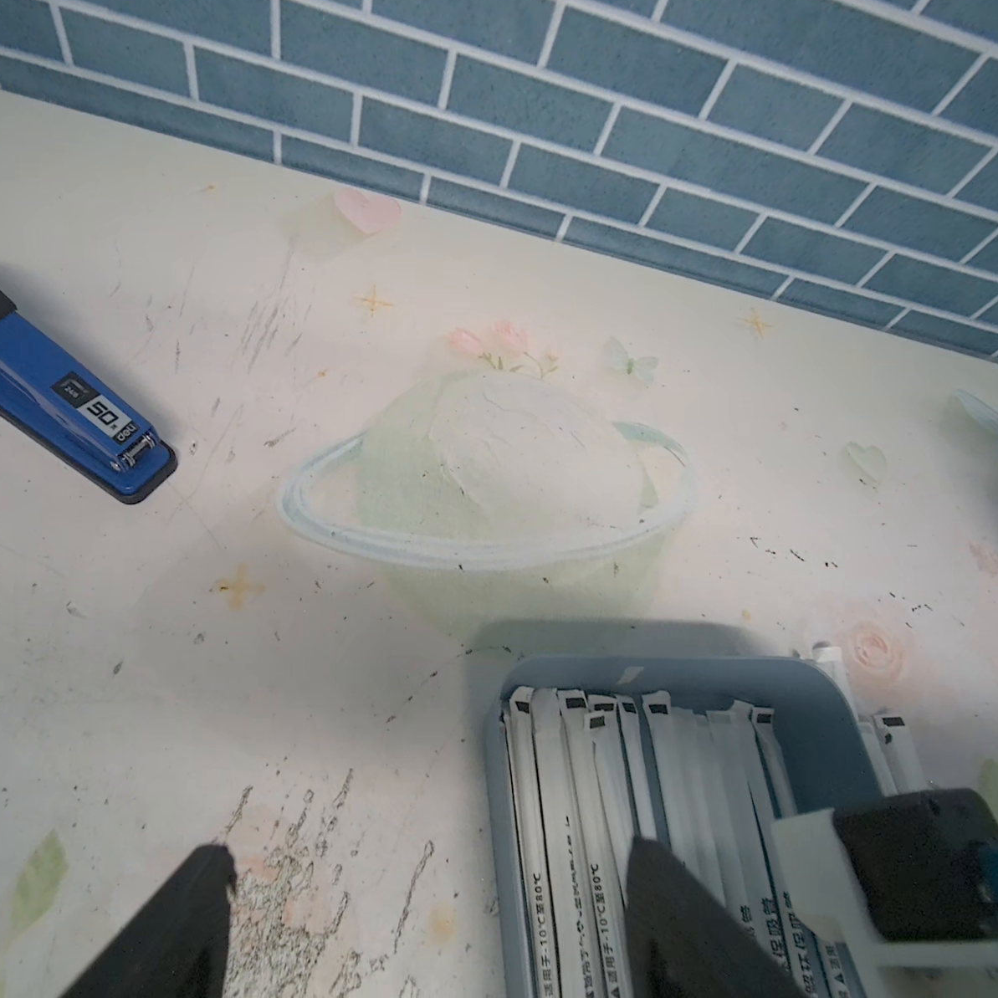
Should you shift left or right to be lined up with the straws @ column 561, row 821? right
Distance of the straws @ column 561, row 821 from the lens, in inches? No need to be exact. approximately 10 inches
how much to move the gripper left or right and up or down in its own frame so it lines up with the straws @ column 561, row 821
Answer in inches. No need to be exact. 2 inches right / 5 inches down
